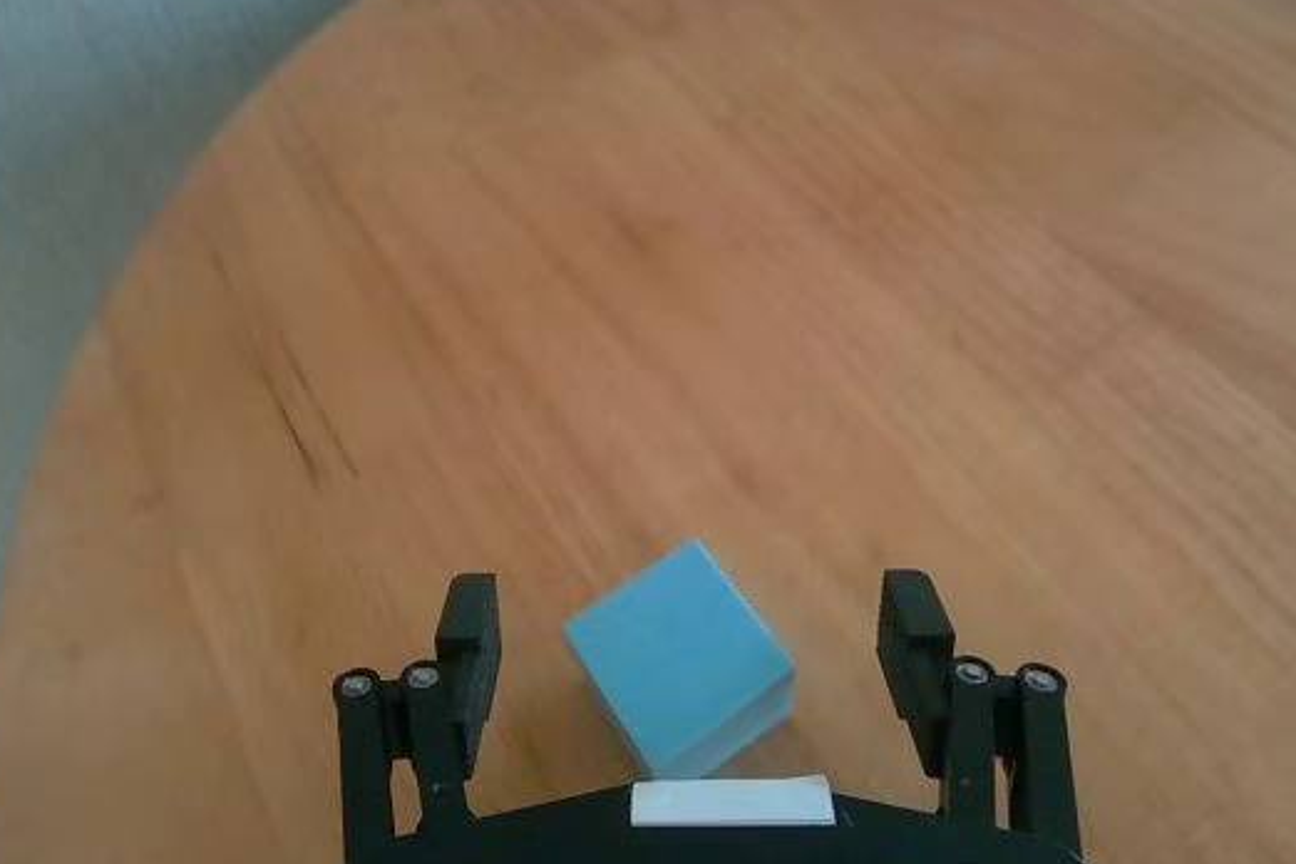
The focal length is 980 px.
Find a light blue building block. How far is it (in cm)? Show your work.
Position in the image: (681, 659)
Endpoints: (611, 714), (758, 618)
Span in pixels = √((758 − 611)² + (714 − 618)²) = 176 px
Actual span ≈ 3.0 cm
Depth = focal length × actual span / span in pixels = 980 × 3.0 / 176 = 16.7 cm
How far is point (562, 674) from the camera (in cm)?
19.9
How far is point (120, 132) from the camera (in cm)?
43.5
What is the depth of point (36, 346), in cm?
51.5
